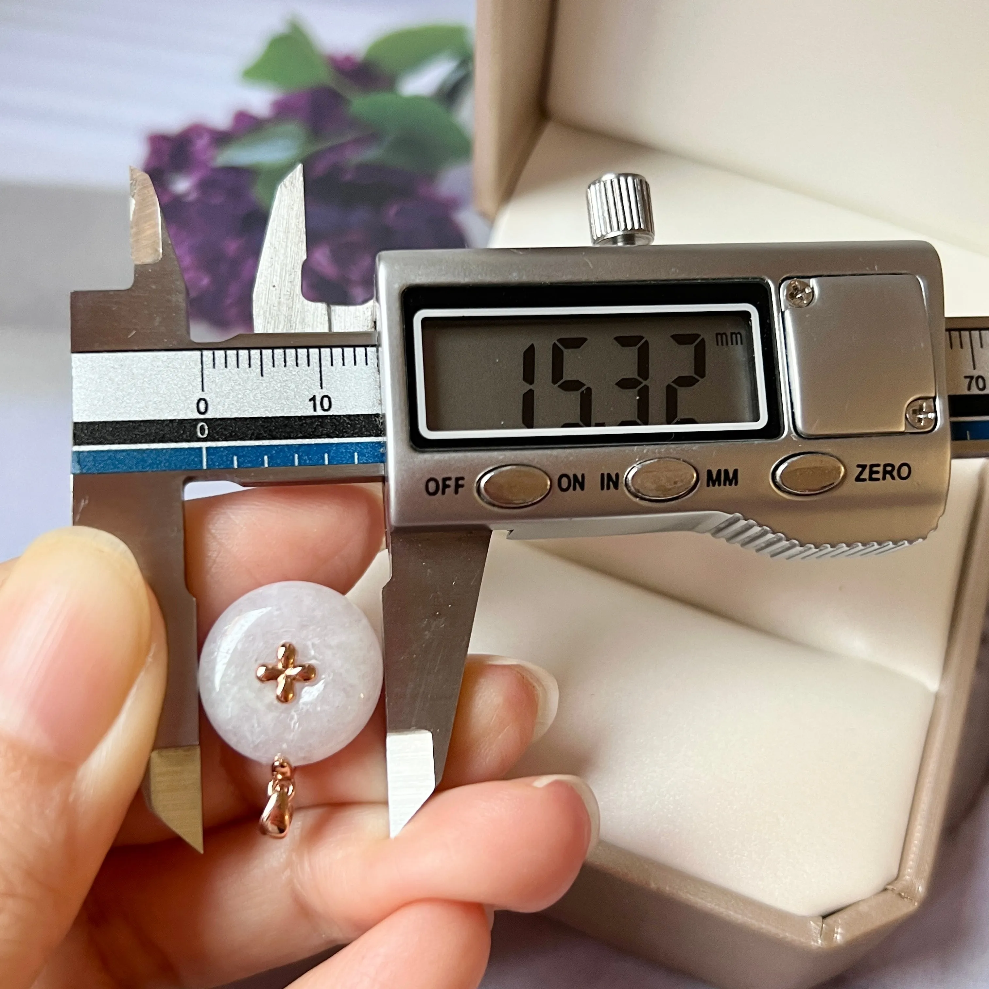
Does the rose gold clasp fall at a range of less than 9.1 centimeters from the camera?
Nope
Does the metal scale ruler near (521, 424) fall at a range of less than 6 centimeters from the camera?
Nope
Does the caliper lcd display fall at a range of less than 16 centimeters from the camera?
Yep
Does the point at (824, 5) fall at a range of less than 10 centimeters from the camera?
Nope
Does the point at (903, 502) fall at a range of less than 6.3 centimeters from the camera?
Nope
